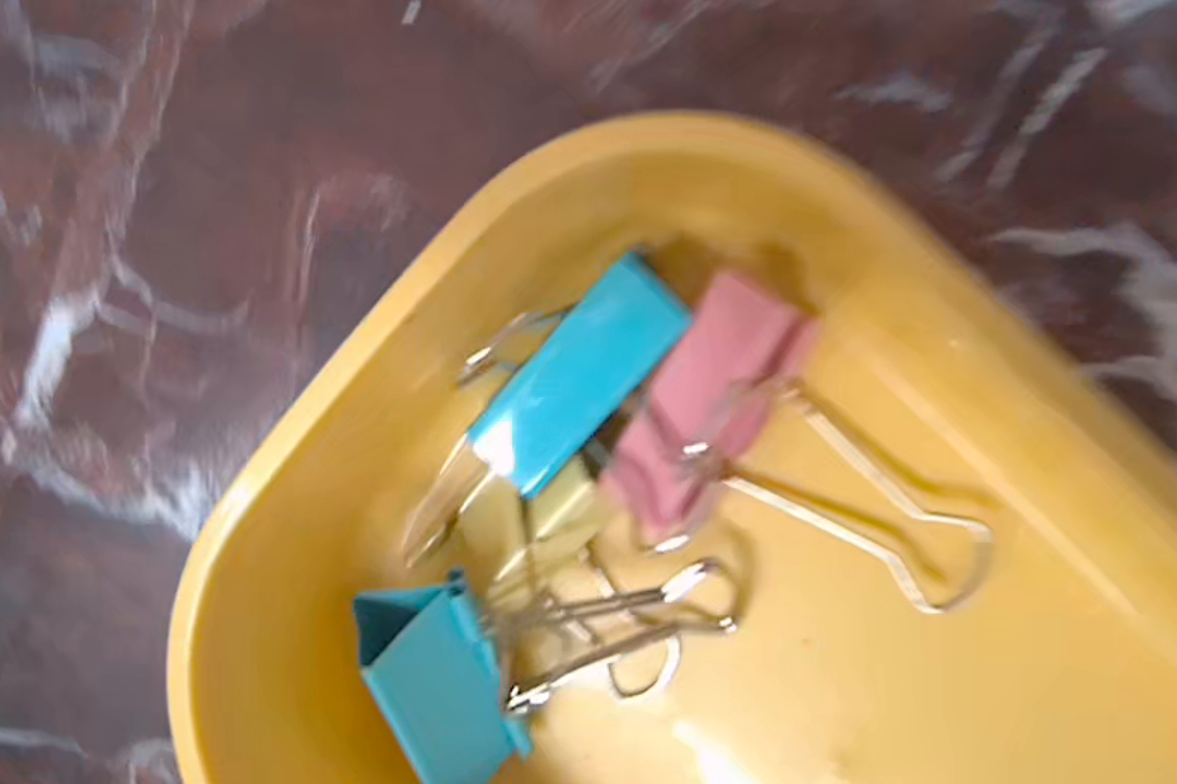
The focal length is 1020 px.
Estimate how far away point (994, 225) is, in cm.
21.4
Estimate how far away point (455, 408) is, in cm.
23.3
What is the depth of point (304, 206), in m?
0.263
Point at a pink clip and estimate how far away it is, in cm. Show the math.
Location: (742, 349)
Opposite edges: (636, 518), (774, 296)
Apparent size = √((774 − 636)² + (518 − 296)²) = 261 px
True size ≈ 5.0 cm
Depth = focal length × true size / apparent size = 1020 × 5.0 / 261 = 19.5 cm
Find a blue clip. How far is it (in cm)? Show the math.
Location: (621, 330)
Opposite edges: (490, 469), (663, 286)
Apparent size = √((663 − 490)² + (469 − 286)²) = 252 px
True size ≈ 5.2 cm
Depth = focal length × true size / apparent size = 1020 × 5.2 / 252 = 21.0 cm
